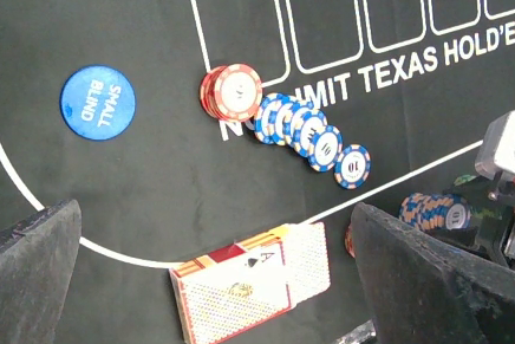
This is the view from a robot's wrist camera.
From this photo, how wide is the blue disc at (x=99, y=103)?
(A) 3.4 cm
(B) 2.4 cm
(C) 4.8 cm
Answer: (C) 4.8 cm
The blue disc at (x=99, y=103) is how far from the camera?
(A) 30.6 cm
(B) 15.2 cm
(C) 61.7 cm
Answer: (A) 30.6 cm
